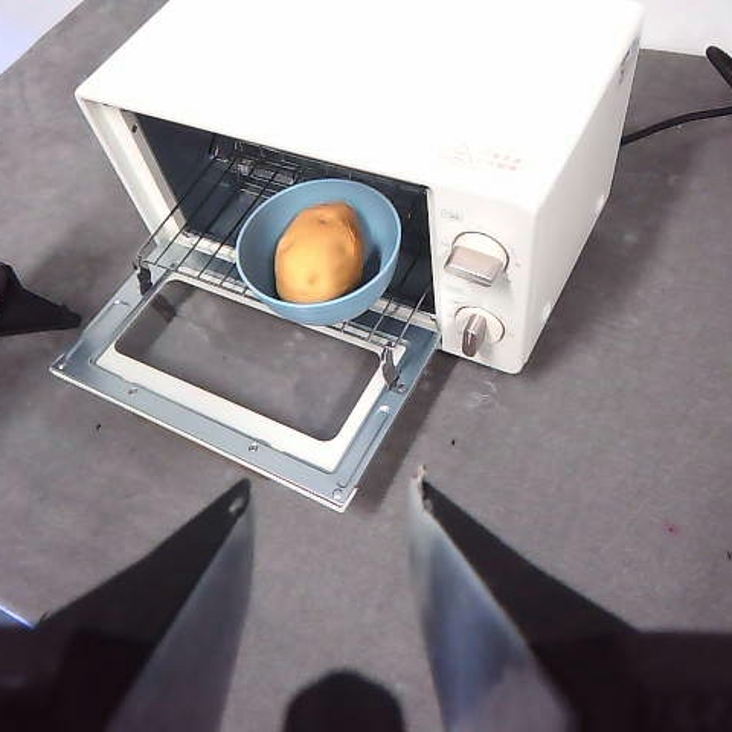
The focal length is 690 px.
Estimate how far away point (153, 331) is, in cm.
64.7
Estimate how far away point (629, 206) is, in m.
0.631
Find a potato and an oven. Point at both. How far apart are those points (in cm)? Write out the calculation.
Potato: pixel (321, 253), depth ≈ 47.3 cm
Oven: pixel (444, 77), depth ≈ 44.8 cm
Offset in the image plane ≈ 13.7 cm
Depth offset = 47.3 - 44.8 = 2.5 cm
Straight-line distance = sqrt(offset in the image plane^2 + depth offset^2) = sqrt(13.7^2 + 2.5^2) = 13.9 cm
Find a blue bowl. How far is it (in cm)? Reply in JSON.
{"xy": [264, 244], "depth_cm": 51.4}
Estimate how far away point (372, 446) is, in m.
0.502
